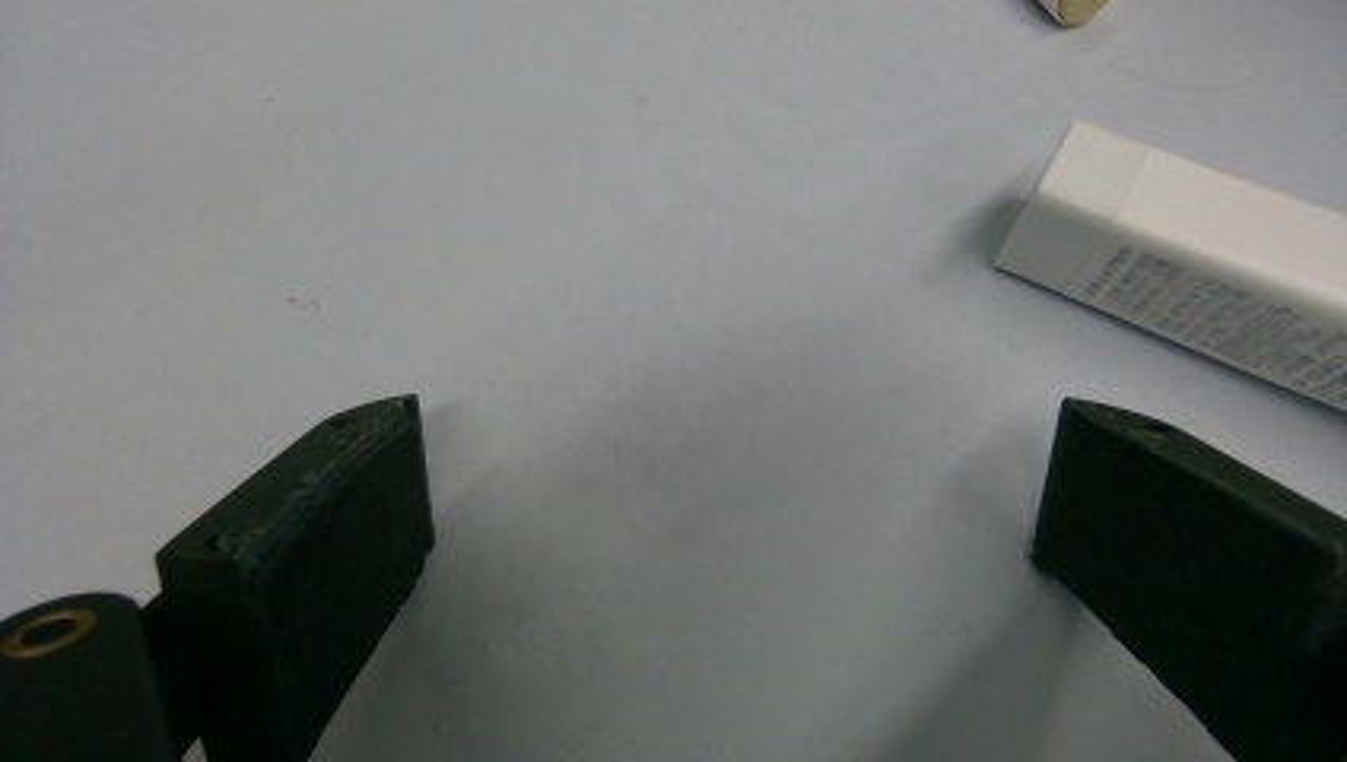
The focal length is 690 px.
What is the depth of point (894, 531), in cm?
10.1
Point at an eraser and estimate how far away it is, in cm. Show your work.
Position in the image: (1186, 265)
Endpoints: (1168, 337), (1232, 175)
Span in pixels = √((1232 − 1168)² + (337 − 175)²) = 174 px
True span ≈ 2.5 cm
Distance from the camera = focal length × true span ÷ span in pixels = 690 × 2.5 ÷ 174 = 9.9 cm
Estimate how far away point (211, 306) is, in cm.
12.1
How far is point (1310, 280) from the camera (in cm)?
9.5
